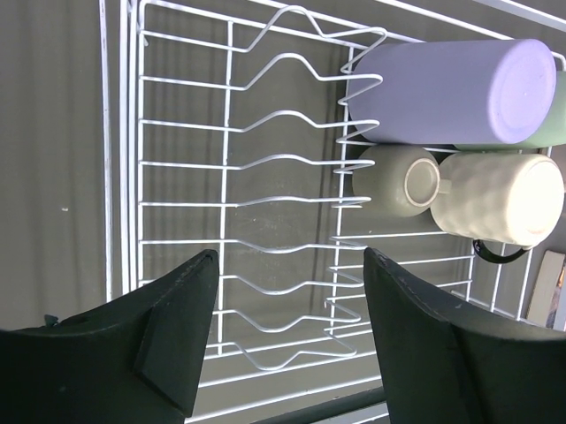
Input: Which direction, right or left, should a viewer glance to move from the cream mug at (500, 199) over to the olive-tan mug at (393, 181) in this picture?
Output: left
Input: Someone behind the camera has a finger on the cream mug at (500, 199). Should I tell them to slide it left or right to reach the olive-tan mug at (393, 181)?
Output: left
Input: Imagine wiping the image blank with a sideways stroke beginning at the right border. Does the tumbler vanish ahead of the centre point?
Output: yes
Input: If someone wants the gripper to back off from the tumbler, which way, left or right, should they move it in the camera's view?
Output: left
